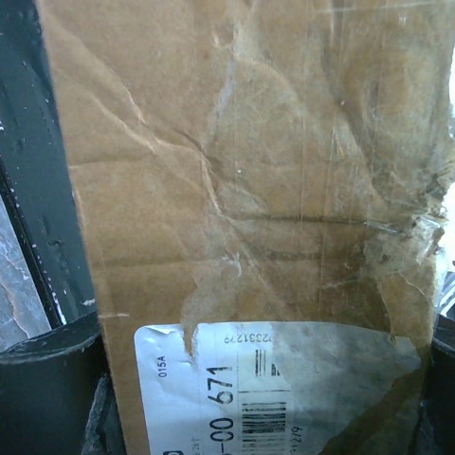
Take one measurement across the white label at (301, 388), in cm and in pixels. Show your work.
Real size: about 5.2 cm
Endpoints: (141, 388), (390, 388)
Size in the image = 390 - 141 = 249 px
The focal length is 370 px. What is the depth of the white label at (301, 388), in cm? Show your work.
Depth = focal length * real size / size in the image = 370 * 5.2 / 249 = 7.7 cm
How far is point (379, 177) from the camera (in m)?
0.066
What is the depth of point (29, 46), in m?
0.289
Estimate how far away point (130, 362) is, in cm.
7.3
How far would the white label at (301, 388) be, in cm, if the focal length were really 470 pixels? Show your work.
Depth = focal length * real size / size in the image = 470 * 5.2 / 249 = 9.8 cm
